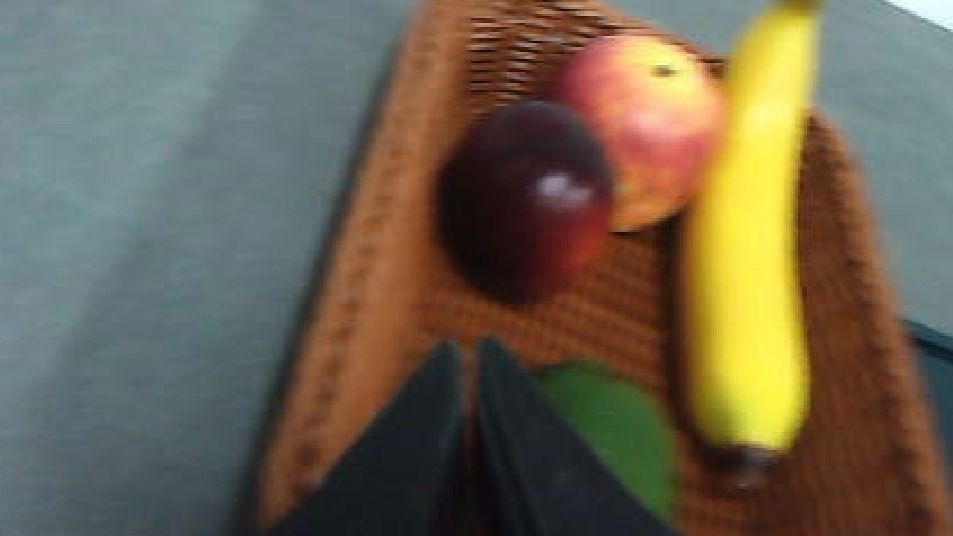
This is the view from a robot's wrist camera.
Sideways move to line up with the dark red fruit located at (526, 185), please. No need to be exact. right: 0.02 meters
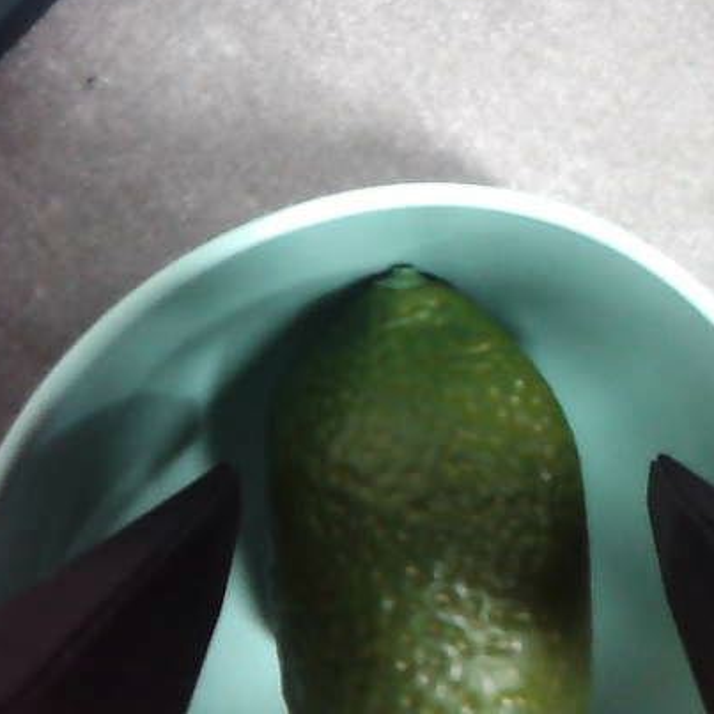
Sideways move to line up with the bowl located at (156, 395), please. No need to be exact. left: 0.05 meters
